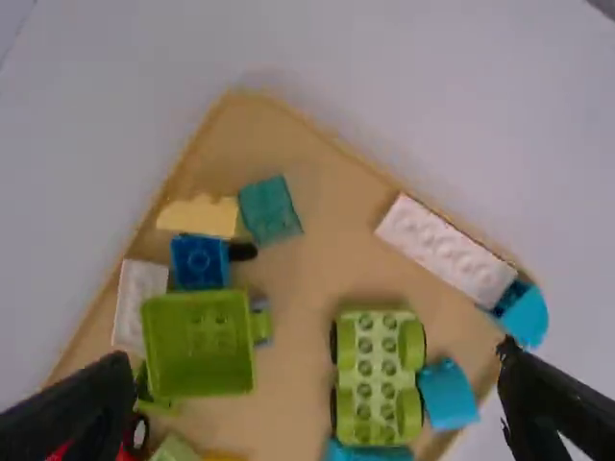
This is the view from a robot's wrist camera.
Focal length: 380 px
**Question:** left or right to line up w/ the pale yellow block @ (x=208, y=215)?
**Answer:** left

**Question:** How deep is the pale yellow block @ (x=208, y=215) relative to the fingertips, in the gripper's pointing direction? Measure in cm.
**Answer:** 14.1 cm

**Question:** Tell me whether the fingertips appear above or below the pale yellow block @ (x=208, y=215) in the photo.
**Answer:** below

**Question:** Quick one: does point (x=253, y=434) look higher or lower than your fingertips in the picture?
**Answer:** lower

